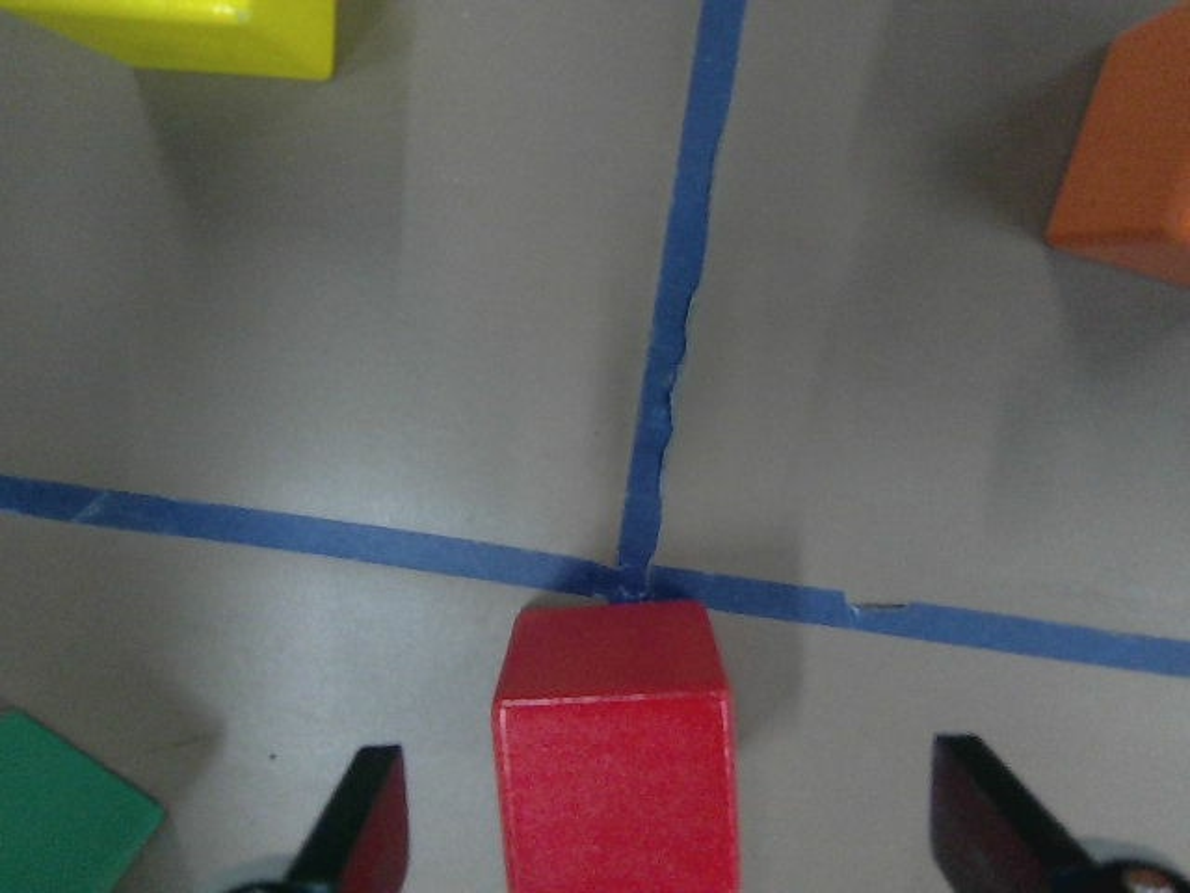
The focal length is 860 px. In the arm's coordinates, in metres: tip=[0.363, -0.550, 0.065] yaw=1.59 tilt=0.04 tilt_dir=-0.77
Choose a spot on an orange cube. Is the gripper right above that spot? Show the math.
Orange cube: pixel (1122, 213)
Where the gripper would land: (661, 729)
Error right in the image: about 0.094 m
Error up in the image: about 0.103 m
Image right, in the arm's axes = (cos(yaw), sin(yaw)) = (cos(1.59), sin(1.59)) = (-0.019, 1.000)
Image up, in the arm's axes = (-sin(yaw), cos(yaw)) = (-1.000, -0.019)
Move = error right * image right + error up * image up = 0.094 * (-0.019, 1.000) + 0.103 * (-1.000, -0.019) = (-0.105, 0.092) m
Target = tip + move = (0.363, -0.550) + (-0.105, 0.092) = (0.258, -0.458) m
Distance to move = sqrt((-0.105)^2 + 0.092^2) = 0.140 m
Lined up (within 0.02 m)? 0.140 >= 0.02, so no
